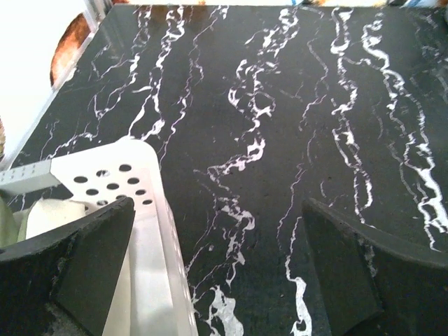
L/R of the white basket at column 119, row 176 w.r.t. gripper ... left
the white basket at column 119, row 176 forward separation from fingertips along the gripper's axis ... 0.032 metres
